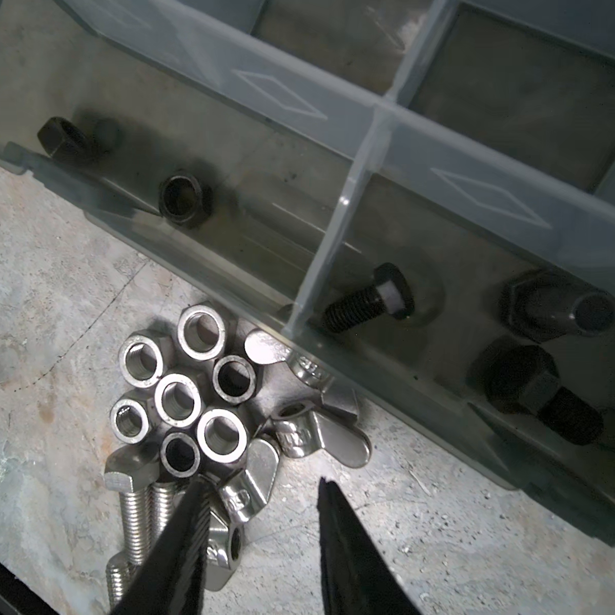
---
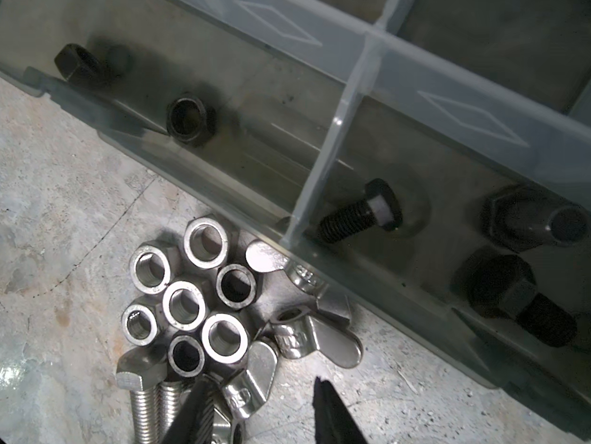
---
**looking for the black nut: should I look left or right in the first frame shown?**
Left.

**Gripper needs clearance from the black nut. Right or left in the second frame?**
Right.

